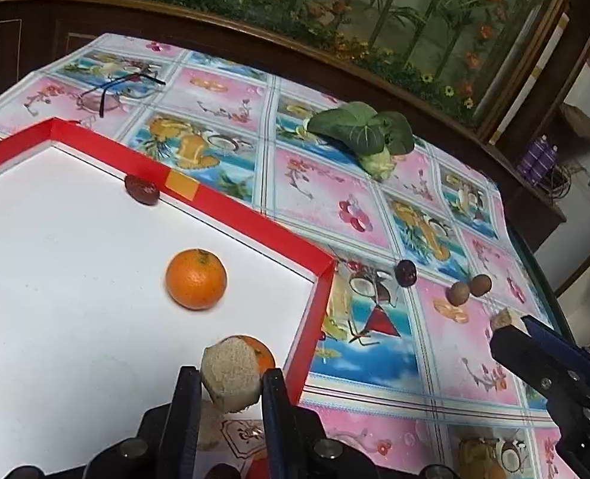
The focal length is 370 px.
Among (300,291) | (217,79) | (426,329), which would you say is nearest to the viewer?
(300,291)

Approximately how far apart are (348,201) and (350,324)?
16.6cm

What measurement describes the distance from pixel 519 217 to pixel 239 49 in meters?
1.30

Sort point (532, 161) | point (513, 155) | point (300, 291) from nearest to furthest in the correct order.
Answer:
point (300, 291), point (532, 161), point (513, 155)

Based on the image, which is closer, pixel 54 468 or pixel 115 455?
pixel 115 455

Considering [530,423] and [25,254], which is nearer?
[25,254]

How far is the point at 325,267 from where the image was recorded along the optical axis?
0.26 m

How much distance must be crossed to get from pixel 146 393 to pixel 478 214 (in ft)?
1.93

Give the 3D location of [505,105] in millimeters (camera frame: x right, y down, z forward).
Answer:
(878, -564, 1263)

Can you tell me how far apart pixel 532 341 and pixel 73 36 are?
4.744ft

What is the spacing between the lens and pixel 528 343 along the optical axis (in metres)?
0.14

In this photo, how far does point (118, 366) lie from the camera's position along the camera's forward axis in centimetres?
15.8

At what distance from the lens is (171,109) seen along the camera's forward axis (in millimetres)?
387

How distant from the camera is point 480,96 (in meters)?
1.31

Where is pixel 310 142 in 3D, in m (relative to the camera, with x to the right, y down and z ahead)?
(0.022, -0.125, 0.467)

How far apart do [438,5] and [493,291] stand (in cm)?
122.2

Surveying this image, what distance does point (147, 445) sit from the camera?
66 millimetres

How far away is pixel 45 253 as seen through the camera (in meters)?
0.18

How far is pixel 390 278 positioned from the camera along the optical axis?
0.32 metres

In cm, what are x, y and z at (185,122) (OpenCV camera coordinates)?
(-11.5, -13.1, 37.6)

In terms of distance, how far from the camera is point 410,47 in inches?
48.51

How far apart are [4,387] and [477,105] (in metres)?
1.63

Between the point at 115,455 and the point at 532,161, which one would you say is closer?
the point at 115,455
